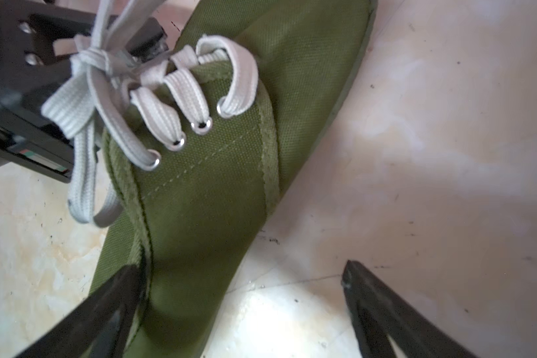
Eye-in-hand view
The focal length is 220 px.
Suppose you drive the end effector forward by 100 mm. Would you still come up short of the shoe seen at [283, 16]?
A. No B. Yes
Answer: A
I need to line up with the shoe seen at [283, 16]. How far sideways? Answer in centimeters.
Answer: 1.9 cm right
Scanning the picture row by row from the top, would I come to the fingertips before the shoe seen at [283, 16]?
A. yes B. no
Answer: B
